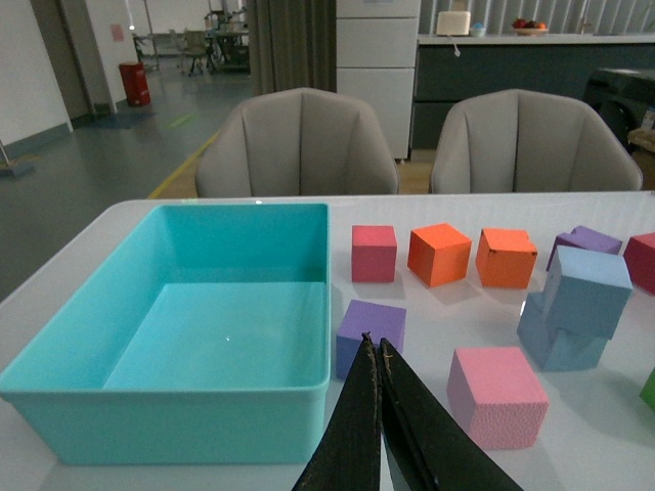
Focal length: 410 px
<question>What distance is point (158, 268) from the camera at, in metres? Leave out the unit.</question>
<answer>0.537</answer>
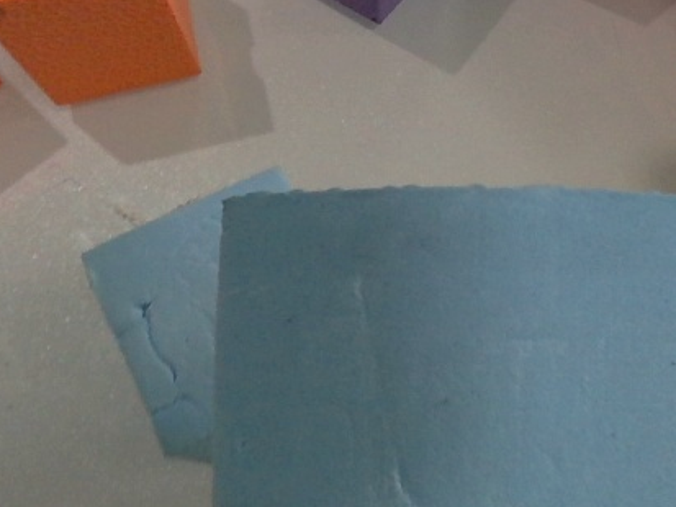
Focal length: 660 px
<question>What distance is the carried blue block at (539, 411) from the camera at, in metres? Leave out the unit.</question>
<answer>0.056</answer>
